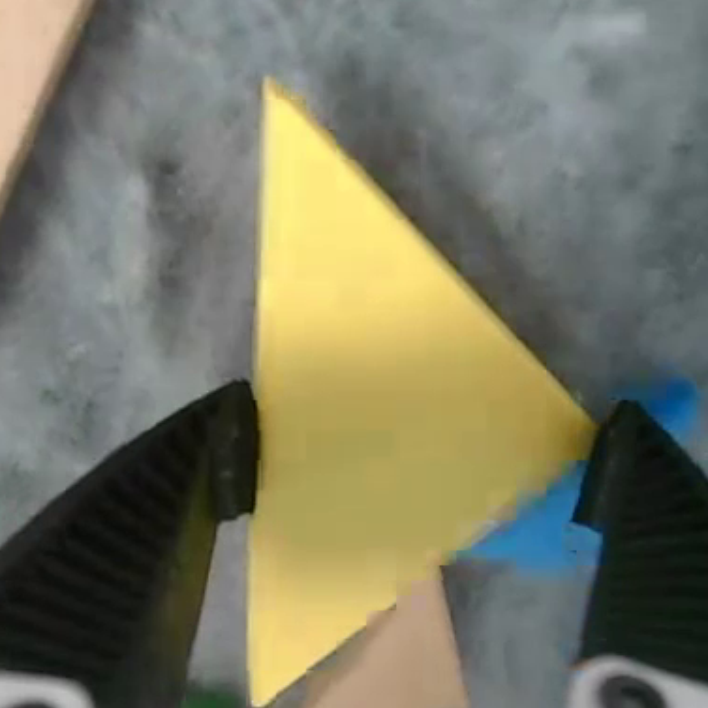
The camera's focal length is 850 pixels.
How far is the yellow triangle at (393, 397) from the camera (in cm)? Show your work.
True span ≈ 4.2 cm
Edges: (258, 394), (573, 403)
Span in the image = √((573 - 258)² + (403 - 394)²) = 315 px
Depth = focal length × true span / span in the image = 850 × 4.2 / 315 = 11.3 cm
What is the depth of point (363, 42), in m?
0.11
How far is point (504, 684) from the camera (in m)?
0.16
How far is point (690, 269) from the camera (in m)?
0.13
